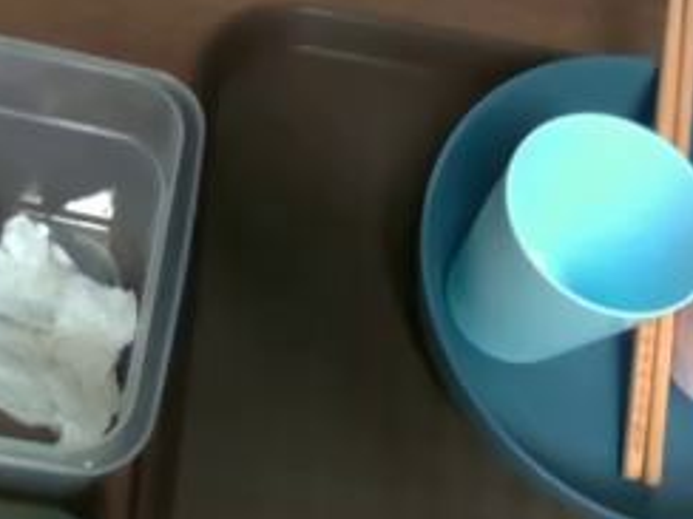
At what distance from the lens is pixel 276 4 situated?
0.446 meters

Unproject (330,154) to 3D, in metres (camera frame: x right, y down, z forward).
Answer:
(-0.008, -0.046, 0.417)

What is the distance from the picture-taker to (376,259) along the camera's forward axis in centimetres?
40.0

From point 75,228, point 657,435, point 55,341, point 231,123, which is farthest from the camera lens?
point 231,123

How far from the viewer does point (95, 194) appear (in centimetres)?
34.0

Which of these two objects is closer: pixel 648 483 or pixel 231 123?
pixel 648 483

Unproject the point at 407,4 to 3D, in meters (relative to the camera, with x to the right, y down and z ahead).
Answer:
(0.027, -0.122, 0.467)

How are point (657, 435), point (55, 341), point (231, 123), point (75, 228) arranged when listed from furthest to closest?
point (231, 123), point (657, 435), point (75, 228), point (55, 341)

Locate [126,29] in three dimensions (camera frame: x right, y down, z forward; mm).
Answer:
(-100, -103, 417)

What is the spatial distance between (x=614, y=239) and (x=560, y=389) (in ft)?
0.216

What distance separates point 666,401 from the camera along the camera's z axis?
40.3 cm

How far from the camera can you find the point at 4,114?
306 millimetres

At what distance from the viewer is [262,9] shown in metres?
0.428

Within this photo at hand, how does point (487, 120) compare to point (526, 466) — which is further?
point (487, 120)

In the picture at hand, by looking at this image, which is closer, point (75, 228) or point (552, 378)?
point (75, 228)

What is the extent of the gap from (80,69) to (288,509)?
175 mm

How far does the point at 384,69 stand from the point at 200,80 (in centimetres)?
8.8

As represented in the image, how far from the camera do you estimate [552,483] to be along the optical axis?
12.82 inches

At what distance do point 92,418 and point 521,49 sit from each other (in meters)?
0.268

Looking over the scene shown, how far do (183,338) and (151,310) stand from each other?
3.84 inches

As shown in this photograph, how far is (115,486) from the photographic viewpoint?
32.7 centimetres

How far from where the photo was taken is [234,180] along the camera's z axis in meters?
0.398

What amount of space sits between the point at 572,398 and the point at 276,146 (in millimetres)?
164
